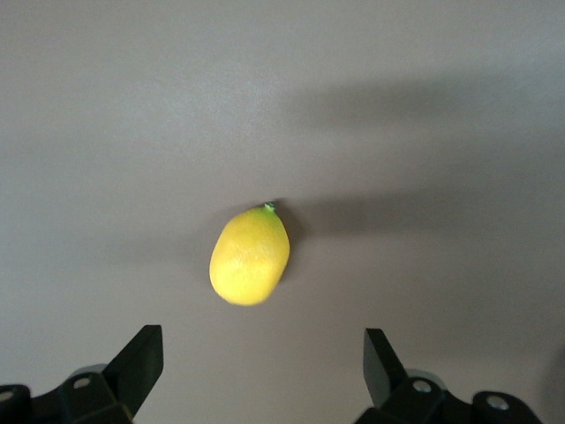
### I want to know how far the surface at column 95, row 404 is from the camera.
3.7 inches.

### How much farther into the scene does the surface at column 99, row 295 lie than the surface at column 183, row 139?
2.4 inches.

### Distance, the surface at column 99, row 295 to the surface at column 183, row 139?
7.7 inches.

